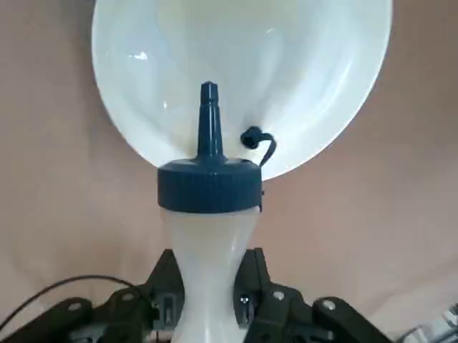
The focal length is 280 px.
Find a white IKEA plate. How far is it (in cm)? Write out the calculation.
Pixel: (293, 64)
Endpoints: (99, 89), (370, 89)
Size in the image = 370 - 99 = 271 px
True size ≈ 18.1 cm
Distance from the camera = focal length · true size / size in the image = 280 · 18.1 / 271 = 18.7 cm
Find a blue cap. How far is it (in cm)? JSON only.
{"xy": [210, 182], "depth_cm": 10.2}
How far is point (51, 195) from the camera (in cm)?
22.2
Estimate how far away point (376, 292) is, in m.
0.551
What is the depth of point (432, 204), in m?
0.373
